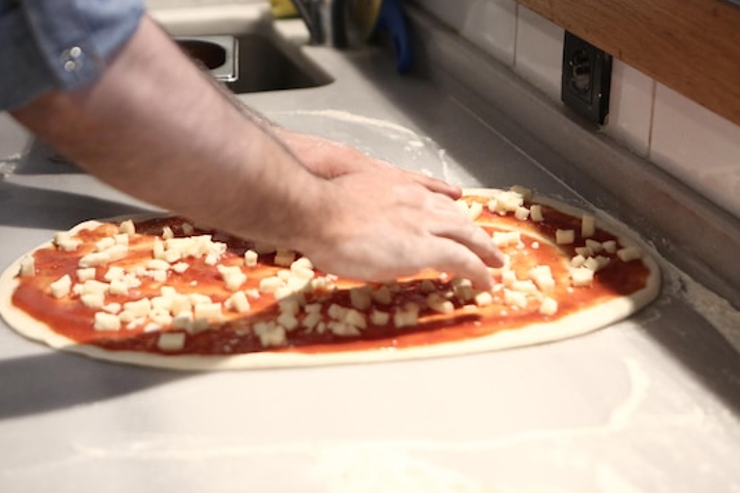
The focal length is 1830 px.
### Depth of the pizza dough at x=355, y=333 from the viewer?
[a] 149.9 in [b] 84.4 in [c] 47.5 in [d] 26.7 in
c

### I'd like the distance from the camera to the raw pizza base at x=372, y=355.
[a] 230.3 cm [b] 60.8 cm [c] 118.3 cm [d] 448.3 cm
c

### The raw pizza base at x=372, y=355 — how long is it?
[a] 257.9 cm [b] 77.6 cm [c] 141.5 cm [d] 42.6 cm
d

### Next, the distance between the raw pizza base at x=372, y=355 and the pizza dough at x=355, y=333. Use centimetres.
2.9 cm.

